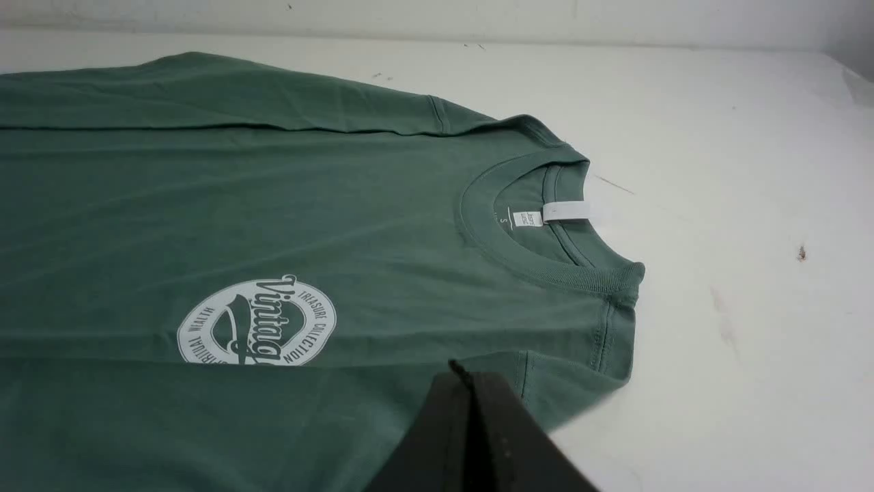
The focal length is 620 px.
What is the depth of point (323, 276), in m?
0.367
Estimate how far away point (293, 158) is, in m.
0.473
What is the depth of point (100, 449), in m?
0.265
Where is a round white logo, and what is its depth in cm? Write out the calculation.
Position in the image: (256, 321)
Edge pixels: (183, 320), (336, 320)
Size in pixels = 336 - 183 = 153 px
Real size ≈ 7.9 cm
Depth = focal length * real size / size in pixels = 620 * 7.9 / 153 = 32.0 cm
